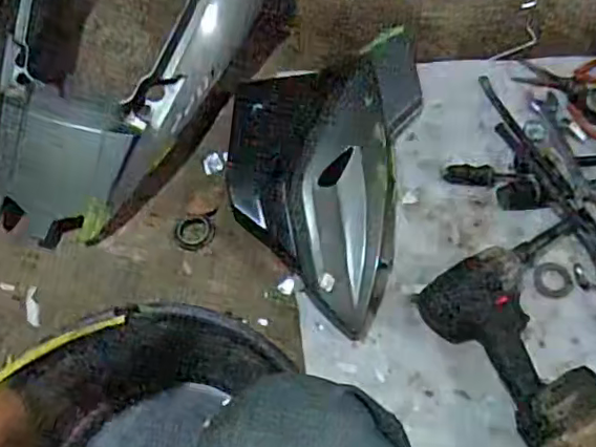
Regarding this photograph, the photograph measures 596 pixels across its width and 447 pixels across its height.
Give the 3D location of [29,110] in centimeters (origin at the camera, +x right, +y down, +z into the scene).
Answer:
(-32.6, -13.7, 75.0)

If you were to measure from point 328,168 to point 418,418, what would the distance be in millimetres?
297

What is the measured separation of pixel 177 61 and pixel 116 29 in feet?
0.606

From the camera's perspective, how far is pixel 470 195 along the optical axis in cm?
79.6

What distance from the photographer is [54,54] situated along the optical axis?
2.656 ft

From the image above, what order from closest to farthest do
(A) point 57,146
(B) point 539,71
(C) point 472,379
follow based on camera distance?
1. (C) point 472,379
2. (A) point 57,146
3. (B) point 539,71

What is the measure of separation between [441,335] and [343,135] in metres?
0.263

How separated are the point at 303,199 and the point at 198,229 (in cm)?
13.9

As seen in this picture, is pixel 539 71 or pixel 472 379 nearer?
pixel 472 379

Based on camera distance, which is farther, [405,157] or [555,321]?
[405,157]

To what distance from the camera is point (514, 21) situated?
90.9 cm

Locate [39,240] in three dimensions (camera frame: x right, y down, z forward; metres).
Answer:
(-0.310, 0.021, 0.739)

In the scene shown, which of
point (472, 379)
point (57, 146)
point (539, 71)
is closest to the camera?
point (472, 379)

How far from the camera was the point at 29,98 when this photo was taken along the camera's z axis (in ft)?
2.466

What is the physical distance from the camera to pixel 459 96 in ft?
2.787

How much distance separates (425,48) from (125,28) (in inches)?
16.95

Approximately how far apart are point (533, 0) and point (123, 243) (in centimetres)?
69.4

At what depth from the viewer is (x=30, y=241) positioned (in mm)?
738

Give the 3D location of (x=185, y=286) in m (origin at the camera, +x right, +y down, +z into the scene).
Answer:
(-0.135, 0.076, 0.735)

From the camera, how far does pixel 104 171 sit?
2.444 ft

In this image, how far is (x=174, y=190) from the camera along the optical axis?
0.779 metres

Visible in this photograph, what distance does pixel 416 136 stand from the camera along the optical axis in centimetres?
82.2
